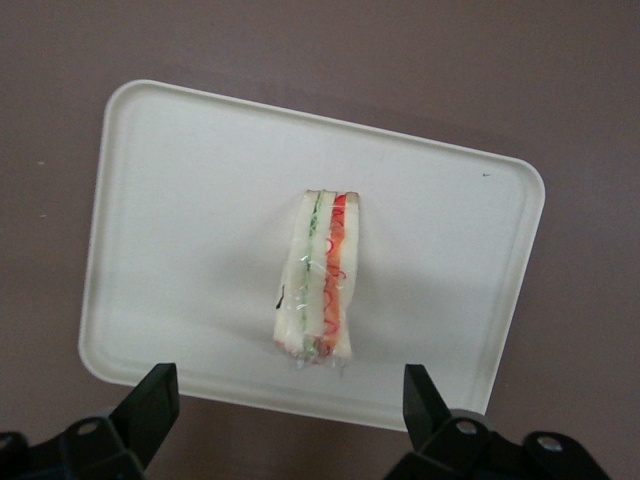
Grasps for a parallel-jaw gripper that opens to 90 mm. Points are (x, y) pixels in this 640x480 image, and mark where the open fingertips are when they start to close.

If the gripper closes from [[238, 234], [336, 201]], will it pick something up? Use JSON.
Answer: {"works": false, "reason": "finger_hits_object"}

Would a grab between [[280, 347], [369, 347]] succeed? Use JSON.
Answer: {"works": false, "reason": "off_balance"}

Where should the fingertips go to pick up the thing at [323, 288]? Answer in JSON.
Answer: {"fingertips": [[271, 271], [364, 276]]}

